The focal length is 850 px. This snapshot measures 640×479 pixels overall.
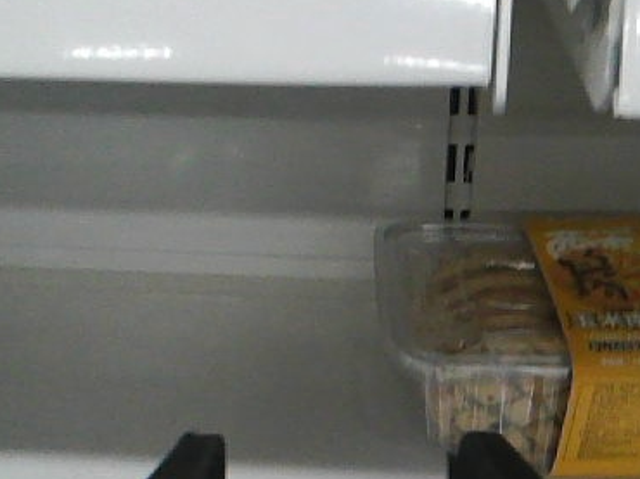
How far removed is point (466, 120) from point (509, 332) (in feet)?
0.650

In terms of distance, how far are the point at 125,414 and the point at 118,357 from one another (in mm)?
62

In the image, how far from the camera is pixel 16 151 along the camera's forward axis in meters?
0.626

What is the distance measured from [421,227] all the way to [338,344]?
0.102 m

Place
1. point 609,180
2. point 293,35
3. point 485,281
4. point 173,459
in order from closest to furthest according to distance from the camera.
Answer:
point 173,459 < point 293,35 < point 485,281 < point 609,180

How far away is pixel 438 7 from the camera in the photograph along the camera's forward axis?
0.186 metres

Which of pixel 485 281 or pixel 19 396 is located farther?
pixel 19 396

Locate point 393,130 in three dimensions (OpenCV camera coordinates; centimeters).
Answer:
(5.0, -7.3, 57.9)

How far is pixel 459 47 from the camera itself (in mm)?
187

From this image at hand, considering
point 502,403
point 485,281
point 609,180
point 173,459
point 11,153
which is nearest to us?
point 173,459

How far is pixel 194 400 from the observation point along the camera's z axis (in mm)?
519

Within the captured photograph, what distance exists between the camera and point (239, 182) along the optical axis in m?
0.612

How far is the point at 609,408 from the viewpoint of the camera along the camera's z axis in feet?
1.305

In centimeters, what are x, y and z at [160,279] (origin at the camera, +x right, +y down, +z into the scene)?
(-12.0, 3.0, 64.6)

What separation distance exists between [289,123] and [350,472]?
24.5cm

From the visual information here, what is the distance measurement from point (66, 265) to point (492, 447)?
593 millimetres

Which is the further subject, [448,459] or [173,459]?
[448,459]

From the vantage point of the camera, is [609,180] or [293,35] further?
[609,180]

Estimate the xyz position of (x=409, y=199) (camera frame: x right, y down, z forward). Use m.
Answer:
(0.063, -0.028, 0.601)

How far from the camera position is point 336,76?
0.630 feet

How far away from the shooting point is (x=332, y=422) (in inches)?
19.52

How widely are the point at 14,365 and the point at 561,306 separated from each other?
348 millimetres

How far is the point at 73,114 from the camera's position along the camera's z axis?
60.6 centimetres
